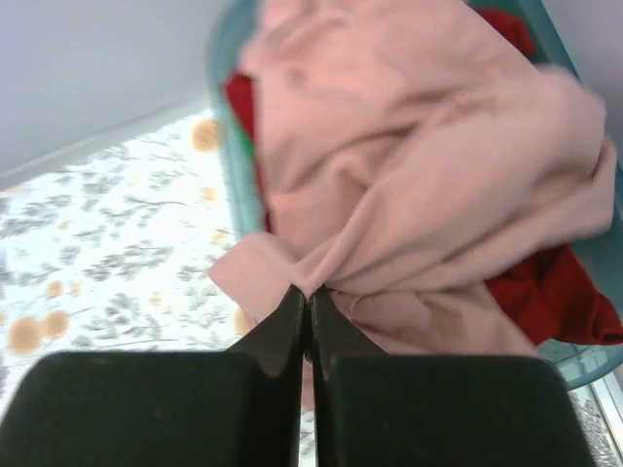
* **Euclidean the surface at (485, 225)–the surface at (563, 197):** 4.1 cm
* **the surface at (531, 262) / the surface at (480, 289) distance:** 10.0 cm
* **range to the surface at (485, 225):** 14.8 cm
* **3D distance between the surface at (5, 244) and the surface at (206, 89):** 29.5 cm
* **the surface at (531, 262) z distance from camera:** 24.6 cm
